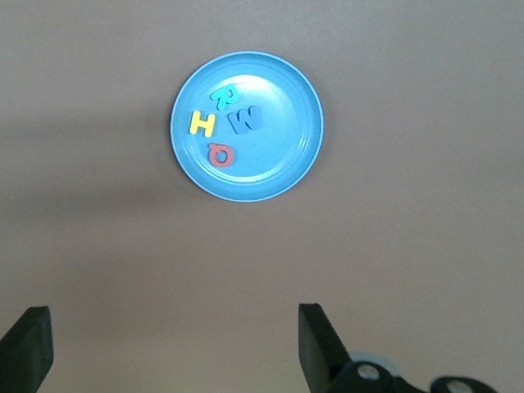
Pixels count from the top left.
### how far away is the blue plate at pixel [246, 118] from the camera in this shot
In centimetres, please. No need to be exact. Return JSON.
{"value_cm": 56}

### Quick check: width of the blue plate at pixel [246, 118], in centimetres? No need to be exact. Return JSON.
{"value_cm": 20}

